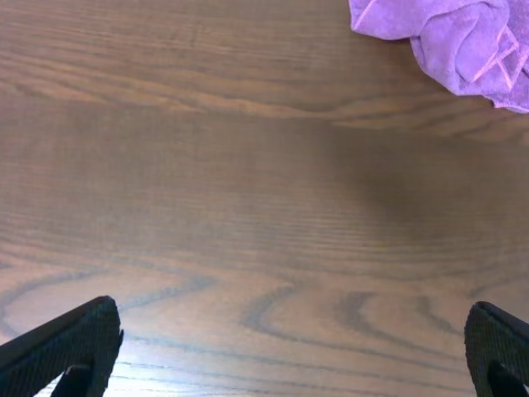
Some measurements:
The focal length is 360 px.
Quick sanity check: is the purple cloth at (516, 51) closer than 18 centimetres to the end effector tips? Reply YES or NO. NO
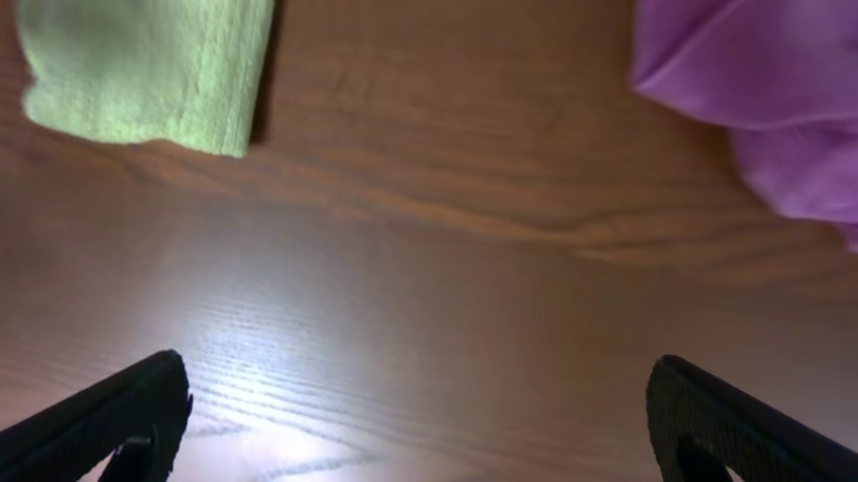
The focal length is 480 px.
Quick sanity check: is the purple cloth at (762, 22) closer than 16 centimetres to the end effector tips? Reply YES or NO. NO
